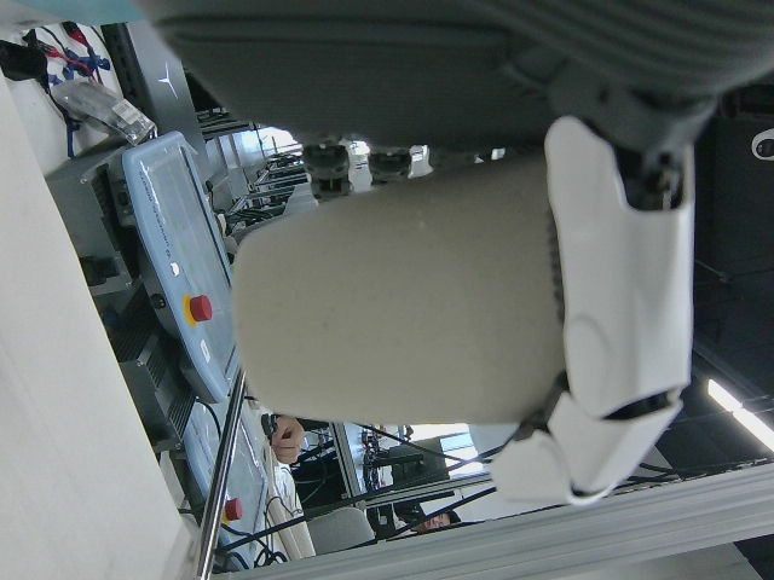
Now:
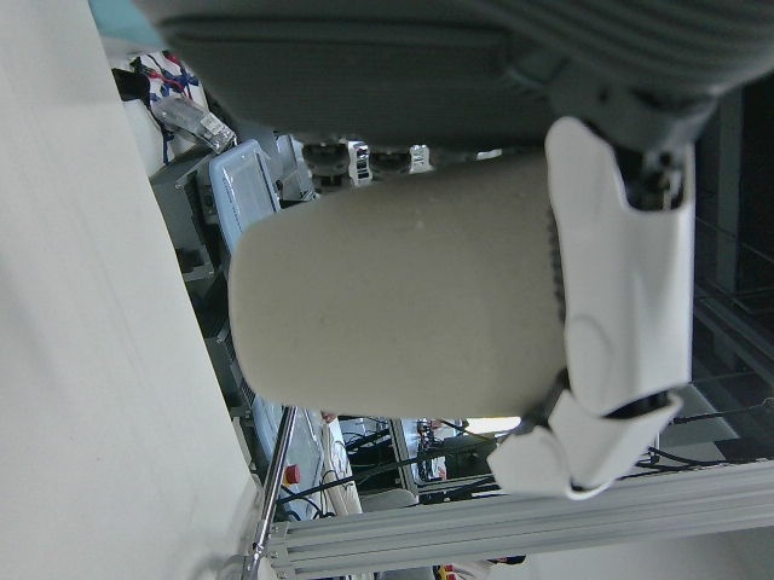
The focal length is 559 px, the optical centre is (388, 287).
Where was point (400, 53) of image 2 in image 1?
on the gripper
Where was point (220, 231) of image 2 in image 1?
[138, 234]
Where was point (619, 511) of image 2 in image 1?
[604, 533]
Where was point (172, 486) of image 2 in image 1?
[78, 554]
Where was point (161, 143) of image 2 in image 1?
[64, 133]
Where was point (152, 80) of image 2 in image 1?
[52, 59]
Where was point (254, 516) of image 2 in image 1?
[188, 571]
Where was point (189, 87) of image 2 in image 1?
[98, 71]
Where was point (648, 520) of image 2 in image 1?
[634, 540]
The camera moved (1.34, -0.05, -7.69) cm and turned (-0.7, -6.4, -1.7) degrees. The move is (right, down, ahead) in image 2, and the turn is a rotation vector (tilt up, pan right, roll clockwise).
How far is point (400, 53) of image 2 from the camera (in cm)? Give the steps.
Same point in image 1: it moves with the camera, so can't triangulate
Depth ≈ 7.6 cm
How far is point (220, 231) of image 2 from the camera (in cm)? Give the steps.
Same point in image 1: (138, 234)
Lens distortion: small
With the camera's turn undone = (138, 234) rotated by (0.7, 6.4, 1.7) degrees = (211, 223)
Parallax in x = 211 - 220 = -9 px, too small to triangulate
Depth ≈ 65.9 cm
